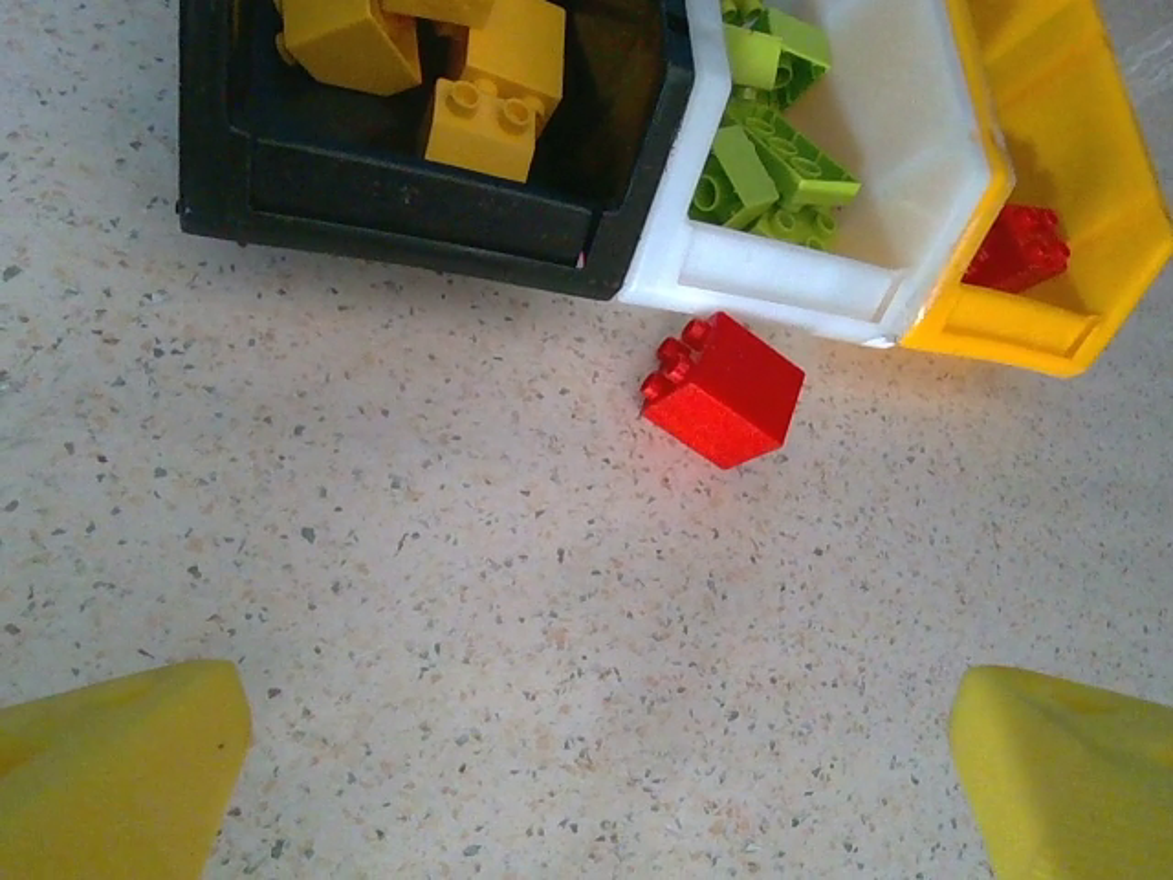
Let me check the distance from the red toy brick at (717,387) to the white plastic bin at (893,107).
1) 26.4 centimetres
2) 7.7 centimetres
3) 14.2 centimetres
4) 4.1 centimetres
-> 3)
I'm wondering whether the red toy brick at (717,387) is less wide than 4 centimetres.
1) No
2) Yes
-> 1)
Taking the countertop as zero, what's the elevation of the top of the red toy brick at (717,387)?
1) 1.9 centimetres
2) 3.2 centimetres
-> 2)
